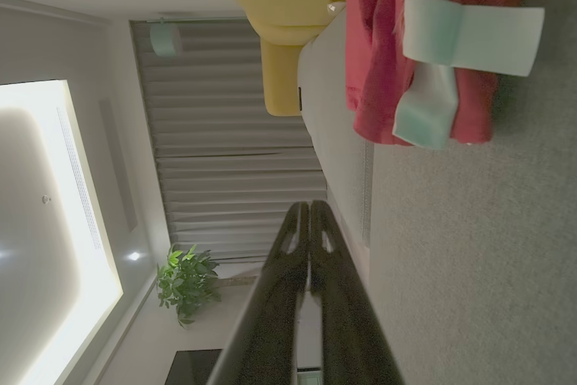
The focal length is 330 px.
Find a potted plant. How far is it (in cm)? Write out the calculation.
Position in the image: (187, 276)
Edges: (158, 289), (214, 284)
Apparent size = sqrt((214 - 158)^2 + (289 - 284)^2) = 56 px
Actual size: about 59.4 cm
Depth = focal length * actual size / apparent size = 330 * 59.4 / 56 = 350.0 cm
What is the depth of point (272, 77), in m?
2.818
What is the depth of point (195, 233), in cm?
428.8
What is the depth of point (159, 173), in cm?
399.1
